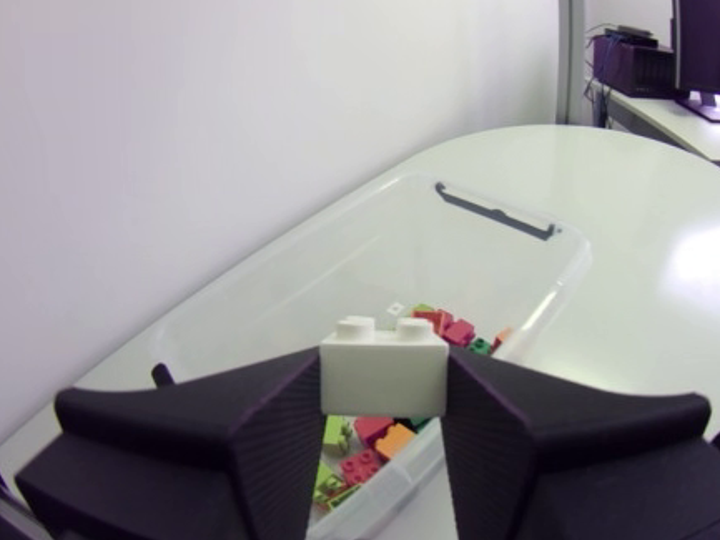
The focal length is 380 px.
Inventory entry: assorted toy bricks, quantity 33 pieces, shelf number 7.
How distant is the white duplo brick located at 384,364 from point 517,97? A rough figure will do.
125 cm
Let me know whether the white duplo brick located at 384,364 is farther from the camera than 17 cm. Write 1 for yes and 0 for no.
0
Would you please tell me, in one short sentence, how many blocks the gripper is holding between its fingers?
The gripper is holding one block.
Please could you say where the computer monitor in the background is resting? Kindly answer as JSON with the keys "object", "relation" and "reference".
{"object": "computer monitor", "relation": "on", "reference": "white desk"}
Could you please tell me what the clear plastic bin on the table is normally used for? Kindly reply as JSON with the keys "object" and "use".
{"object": "clear plastic bin", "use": "storing and carrying items"}
how far away is the container located at 506,223 from the camera in this shot
A rough figure will do.
30 cm
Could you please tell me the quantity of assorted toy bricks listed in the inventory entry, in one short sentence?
The entry lists 33 pieces.
